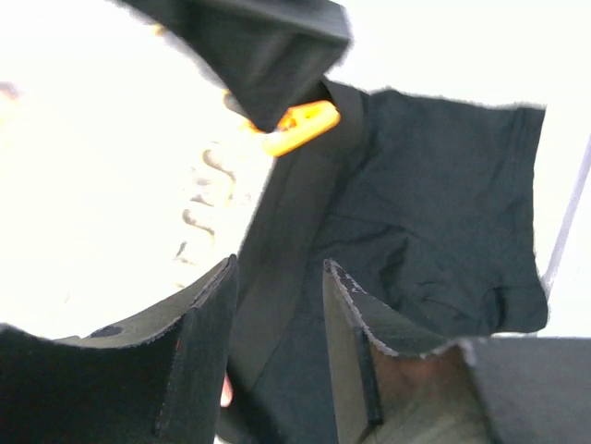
How much more forward travel do the fingers need to be level with the orange clip at (308, 120) in inches? Number only.
5.6

What lateral offset separates the orange clip at (308, 120) from the gripper's fingertips in inches? Number only. Count left as positive.
-0.6

